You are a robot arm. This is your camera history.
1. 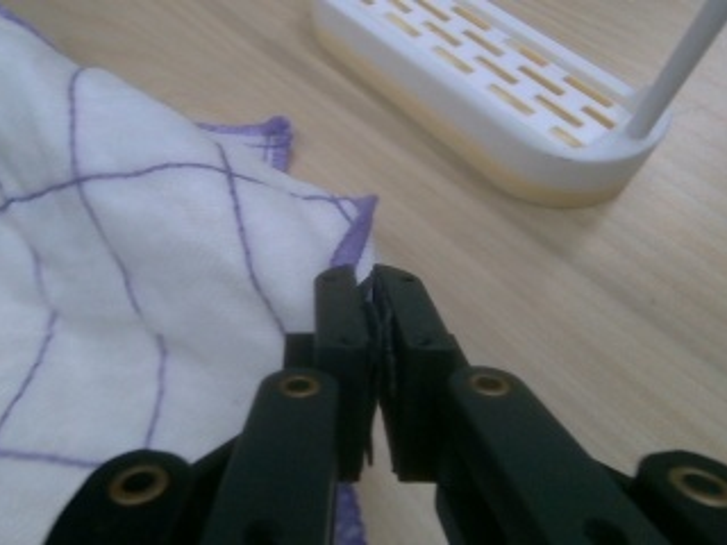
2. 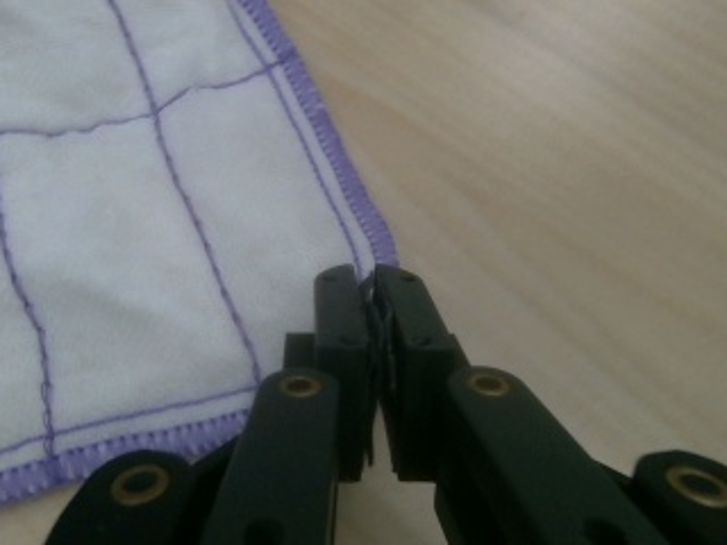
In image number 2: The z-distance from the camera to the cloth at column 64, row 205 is 13.3 cm.
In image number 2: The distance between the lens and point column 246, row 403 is 11.4 cm.
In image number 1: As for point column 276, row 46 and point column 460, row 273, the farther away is point column 276, row 46.
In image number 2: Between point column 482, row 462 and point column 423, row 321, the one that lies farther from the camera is point column 423, row 321.
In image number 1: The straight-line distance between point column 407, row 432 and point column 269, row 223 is 7.3 cm.
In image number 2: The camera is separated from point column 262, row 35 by 16.8 cm.
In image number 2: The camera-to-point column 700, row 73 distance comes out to 18.7 cm.
